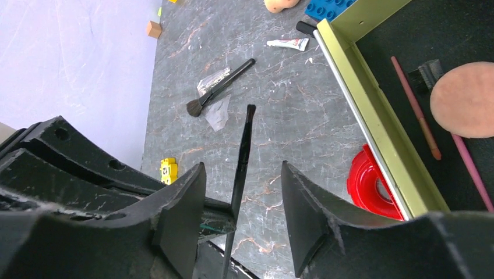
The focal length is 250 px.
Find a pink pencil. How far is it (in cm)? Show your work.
Position in the image: (436, 153)
Endpoints: (393, 56), (439, 159)
Span in the image = √((439 − 393)² + (159 − 56)²) = 113 px
Real span ≈ 10.5 cm
Distance from the camera = focal length × real span ÷ span in the image = 250 × 10.5 ÷ 113 = 23.2 cm
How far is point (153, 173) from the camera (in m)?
0.67
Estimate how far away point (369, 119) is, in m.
0.21
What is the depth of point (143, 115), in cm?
78.1
